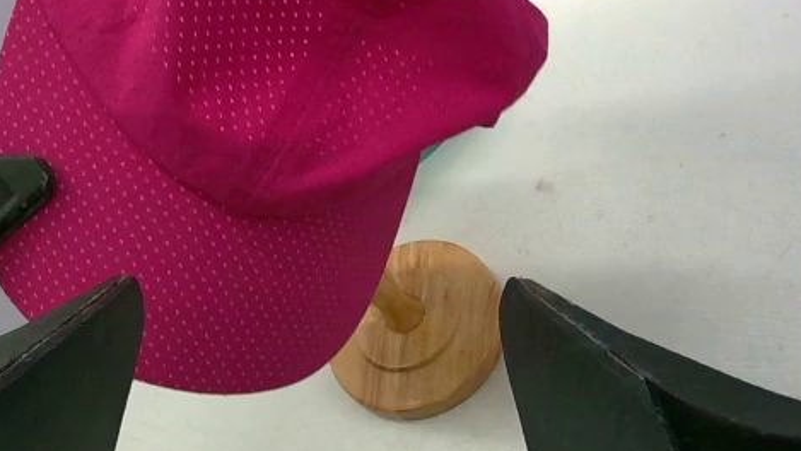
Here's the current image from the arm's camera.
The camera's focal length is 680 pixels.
> After exchanging the two side halves of this picture, would the left half contain the brim?
No.
> Taking the top-left corner as the origin, which would have the minimum y pixel coordinate, the brim or the pink cap at x=274, y=4?
The pink cap.
> Sorting by position in the frame with the lowest in the image listed first, which of the brim or the pink cap at x=274, y=4 comes first?
The brim.
